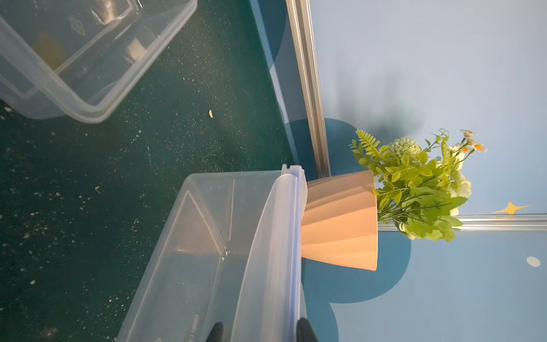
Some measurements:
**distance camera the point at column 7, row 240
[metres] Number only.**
0.086

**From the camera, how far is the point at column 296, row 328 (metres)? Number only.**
0.083

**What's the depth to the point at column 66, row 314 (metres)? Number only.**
0.101

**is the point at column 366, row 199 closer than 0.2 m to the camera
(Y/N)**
N

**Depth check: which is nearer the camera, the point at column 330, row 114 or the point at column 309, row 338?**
point at column 309, row 338

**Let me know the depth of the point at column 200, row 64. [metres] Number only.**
0.225

